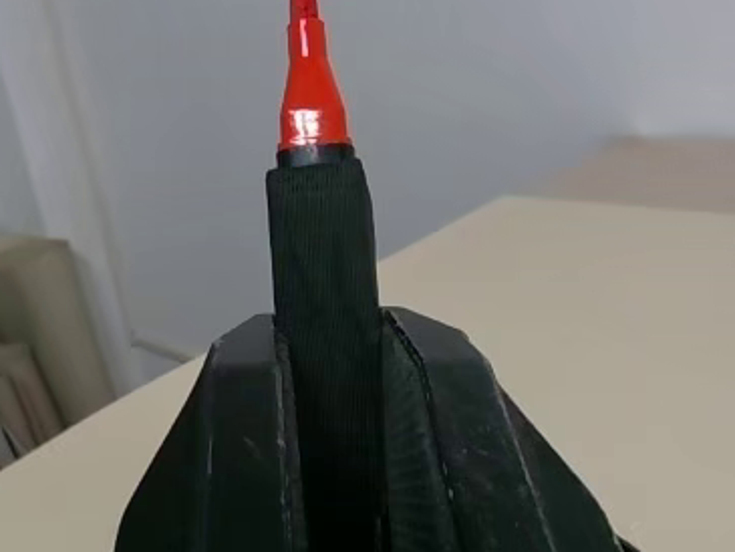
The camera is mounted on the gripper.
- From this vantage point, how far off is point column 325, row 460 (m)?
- About 0.087 m.
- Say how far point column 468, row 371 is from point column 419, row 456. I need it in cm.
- Just about 1.4 cm.
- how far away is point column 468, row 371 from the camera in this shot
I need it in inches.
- I'd estimate 3.2 in.
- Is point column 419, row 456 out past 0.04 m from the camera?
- yes
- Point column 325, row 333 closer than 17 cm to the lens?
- yes
